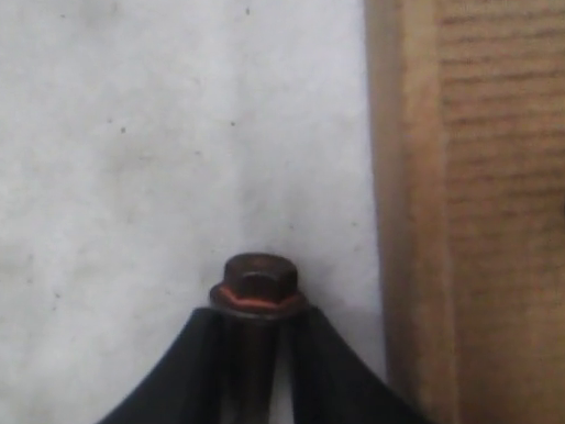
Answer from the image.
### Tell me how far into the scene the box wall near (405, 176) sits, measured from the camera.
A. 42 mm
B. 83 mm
B

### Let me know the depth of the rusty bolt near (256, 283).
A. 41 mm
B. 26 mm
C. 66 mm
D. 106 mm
D

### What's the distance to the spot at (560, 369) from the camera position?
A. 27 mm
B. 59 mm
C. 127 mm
C

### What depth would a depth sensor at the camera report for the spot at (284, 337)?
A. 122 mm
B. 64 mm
A

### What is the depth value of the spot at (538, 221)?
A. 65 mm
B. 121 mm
B

